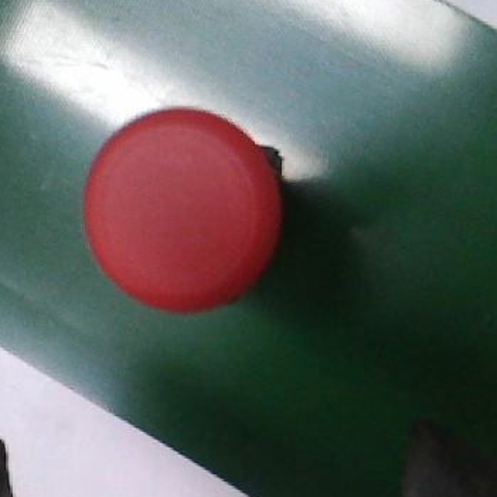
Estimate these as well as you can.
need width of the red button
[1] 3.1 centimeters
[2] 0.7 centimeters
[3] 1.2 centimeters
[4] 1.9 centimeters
1
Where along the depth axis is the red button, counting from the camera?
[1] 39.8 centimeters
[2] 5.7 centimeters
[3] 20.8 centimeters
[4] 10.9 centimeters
4
